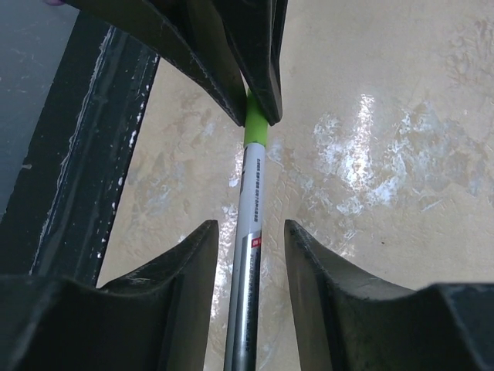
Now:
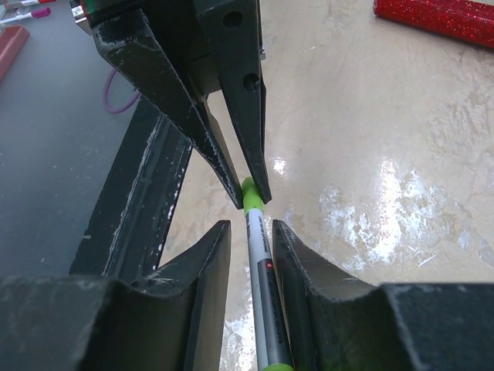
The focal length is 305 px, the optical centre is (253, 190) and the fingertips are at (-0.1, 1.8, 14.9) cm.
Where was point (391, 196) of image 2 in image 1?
[399, 130]
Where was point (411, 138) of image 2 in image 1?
[428, 61]
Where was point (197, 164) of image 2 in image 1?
[165, 80]
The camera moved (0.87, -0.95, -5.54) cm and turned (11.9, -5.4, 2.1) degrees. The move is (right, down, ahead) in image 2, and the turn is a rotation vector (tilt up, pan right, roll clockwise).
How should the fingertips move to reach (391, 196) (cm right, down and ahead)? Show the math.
Match in image 1: (399, 130)
Lens distortion: small
Without the rotation = (399, 130) rotated by (-11.9, 5.4, -2.1) degrees = (431, 187)
Parallax in x = 431 - 391 = 40 px
Pixels from centre = 431 - 253 = 178 px
Depth = (focal length × move right - pixels from centre × move ahead) / parallax = (305 × 0.87 - 178 × (-5.54)) / 40 = (265.35 - (-986.12)) / 40 = 1251.47 / 40 = 31.3 cm
Right of the camera ≈ 14.3 cm
Down from the camera ≈ 0.7 cm
Offset = (right, down, depth) - fingertips = (14.3, 0.7, 31.3) - (-0.1, 1.8, 14.9) = (14.4, -1.1, 16.4) cm
Between the fingers? no
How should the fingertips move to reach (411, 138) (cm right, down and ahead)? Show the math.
Match in image 1: (428, 61)
Lens distortion: small
Without the rotation = (428, 61) rotated by (-11.9, 5.4, -2.1) degrees = (451, 119)
Parallax in x = 451 - 411 = 40 px
Pixels from centre = 451 - 253 = 198 px
Depth = (focal length × move right - pixels from centre × move ahead) / parallax = (305 × 0.87 - 198 × (-5.54)) / 40 = (265.35 - (-1096.92)) / 40 = 1362.27 / 40 = 34.1 cm
Right of the camera ≈ 17.9 cm
Down from the camera ≈ -5.8 cm
Offset = (right, down, depth) - fingertips = (17.9, -5.8, 34.1) - (-0.1, 1.8, 14.9) = (18.0, -7.6, 19.2) cm
Between the fingers? no
